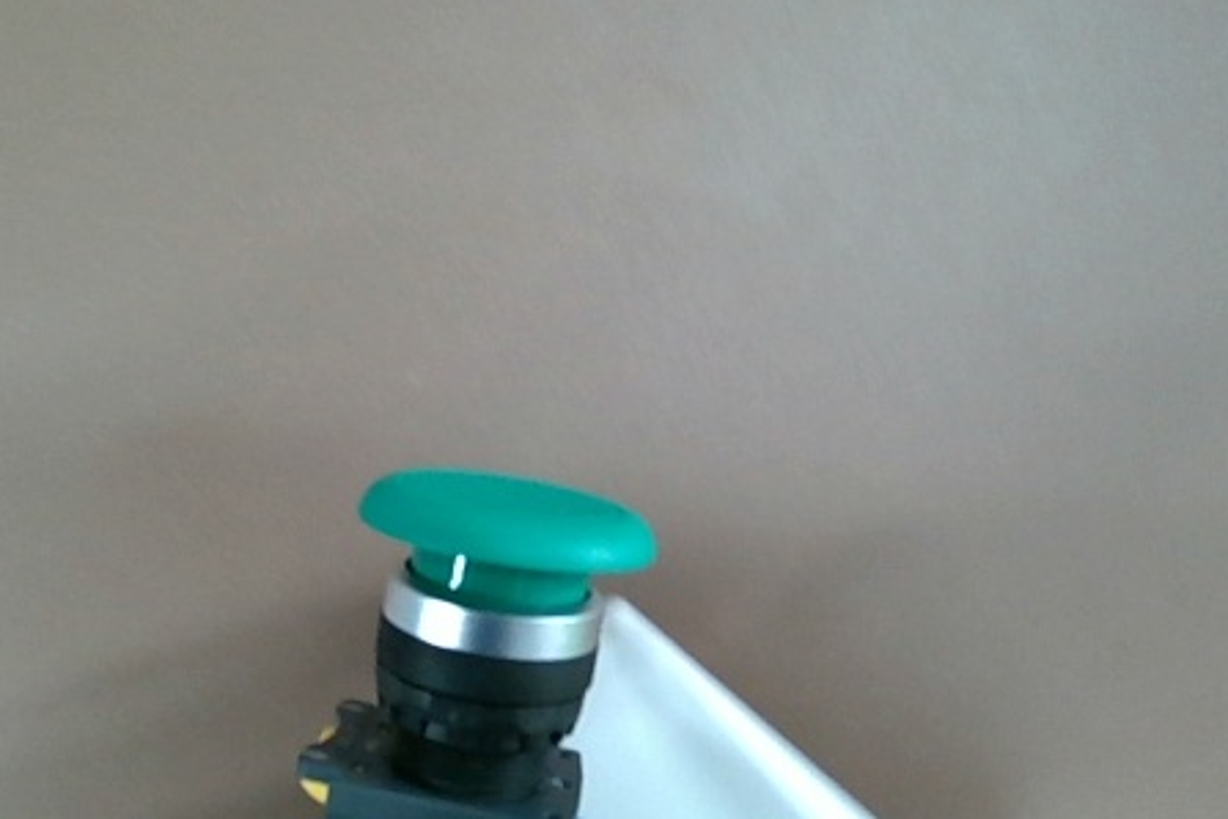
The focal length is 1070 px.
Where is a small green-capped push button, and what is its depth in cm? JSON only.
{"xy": [504, 542], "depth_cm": 13.0}
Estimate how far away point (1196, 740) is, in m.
0.299
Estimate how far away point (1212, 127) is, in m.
0.276
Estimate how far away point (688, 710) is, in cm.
27.0
